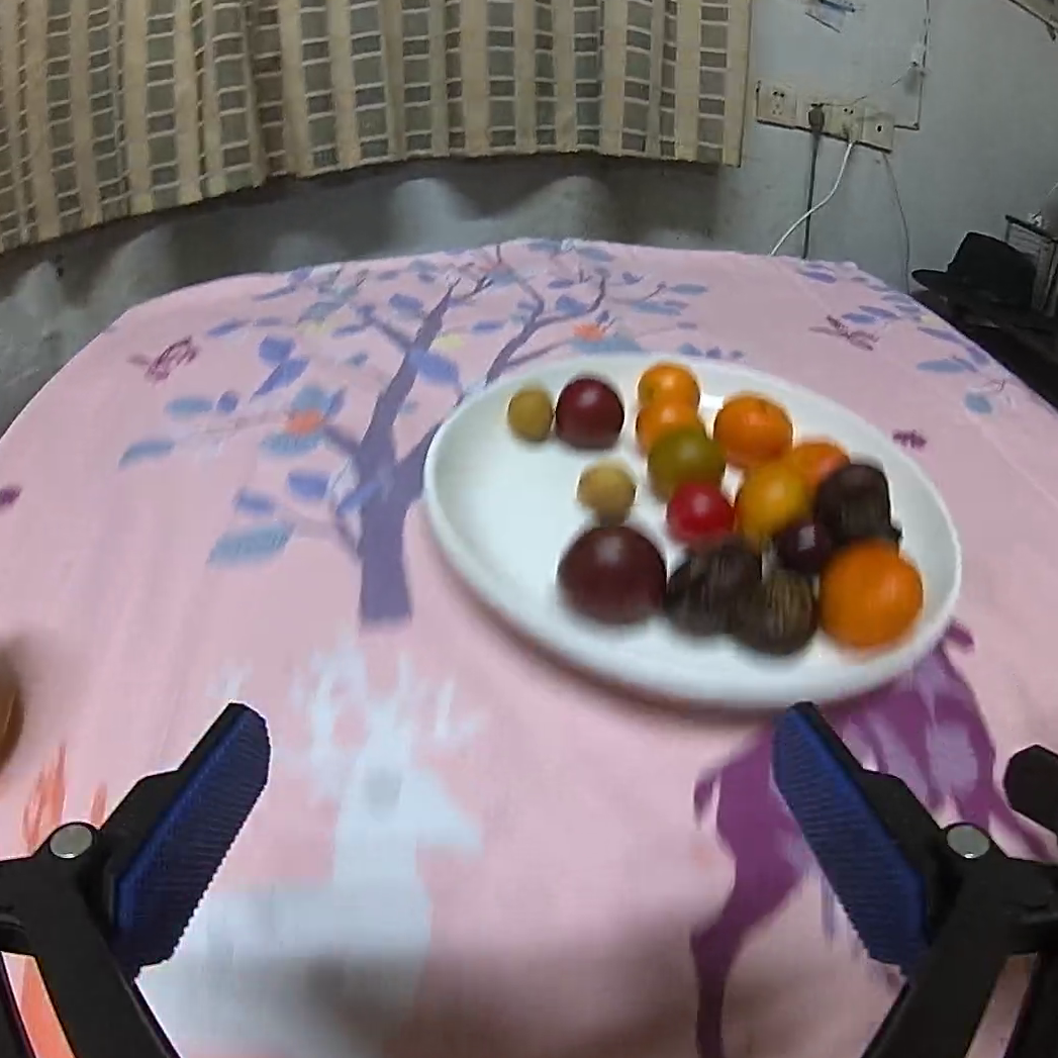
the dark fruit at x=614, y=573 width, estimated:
4cm
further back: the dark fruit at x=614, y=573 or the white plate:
the white plate
